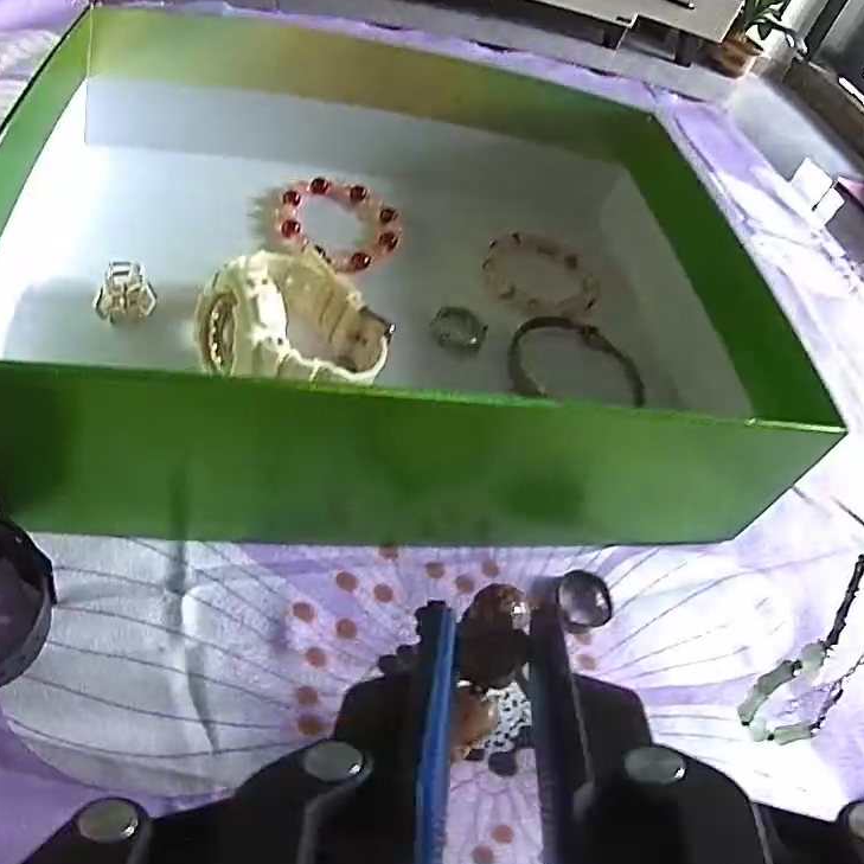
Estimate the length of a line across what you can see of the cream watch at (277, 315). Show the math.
Actual size ≈ 6.7 cm
Edge pixels: (194, 313), (389, 320)
Size in the image = √((389 − 194)² + (320 − 313)²) = 195 px
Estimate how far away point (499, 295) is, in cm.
31.4
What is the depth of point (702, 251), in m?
0.301
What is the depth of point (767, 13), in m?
2.205
